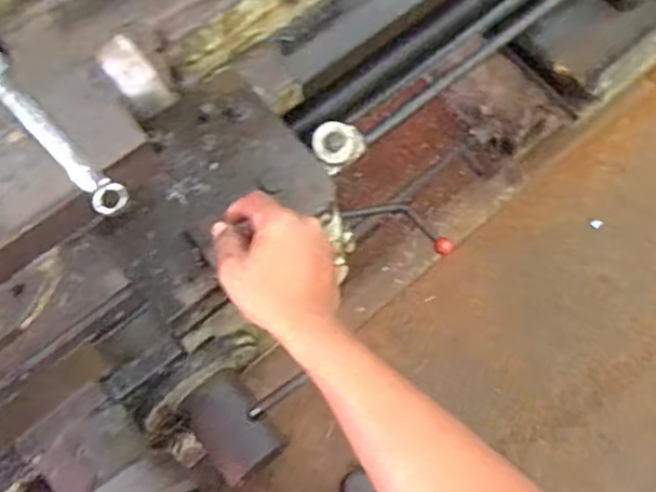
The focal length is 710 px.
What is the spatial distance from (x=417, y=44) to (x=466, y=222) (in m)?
0.63

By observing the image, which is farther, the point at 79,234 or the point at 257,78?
the point at 257,78

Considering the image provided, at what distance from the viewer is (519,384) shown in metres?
1.53

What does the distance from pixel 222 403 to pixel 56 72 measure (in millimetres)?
389

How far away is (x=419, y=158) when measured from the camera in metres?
1.71

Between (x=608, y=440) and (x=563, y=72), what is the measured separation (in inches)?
30.38

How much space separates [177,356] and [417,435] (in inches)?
10.28

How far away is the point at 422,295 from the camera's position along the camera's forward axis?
1.56m

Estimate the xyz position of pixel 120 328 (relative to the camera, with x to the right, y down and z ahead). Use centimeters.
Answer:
(-18.0, 7.2, 64.2)

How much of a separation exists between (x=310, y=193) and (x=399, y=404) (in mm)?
253

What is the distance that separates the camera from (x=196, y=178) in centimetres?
68.9

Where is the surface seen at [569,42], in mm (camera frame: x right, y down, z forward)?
(441, -371, 1264)

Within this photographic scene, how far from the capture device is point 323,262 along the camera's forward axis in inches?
21.45

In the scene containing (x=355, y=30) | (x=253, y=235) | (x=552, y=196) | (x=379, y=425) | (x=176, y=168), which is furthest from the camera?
(x=552, y=196)

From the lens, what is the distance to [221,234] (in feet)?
1.91

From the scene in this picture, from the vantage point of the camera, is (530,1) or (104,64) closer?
(104,64)

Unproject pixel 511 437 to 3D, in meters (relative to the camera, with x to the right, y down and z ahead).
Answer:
(0.397, 0.410, 1.507)

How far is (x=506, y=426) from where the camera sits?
1516 mm

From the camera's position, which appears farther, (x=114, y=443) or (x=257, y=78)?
(x=257, y=78)

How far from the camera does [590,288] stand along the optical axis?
1.57m

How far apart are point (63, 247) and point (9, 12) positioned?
0.26 meters

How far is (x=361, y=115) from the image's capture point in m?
0.97

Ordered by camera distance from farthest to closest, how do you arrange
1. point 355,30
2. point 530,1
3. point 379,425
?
1. point 530,1
2. point 355,30
3. point 379,425
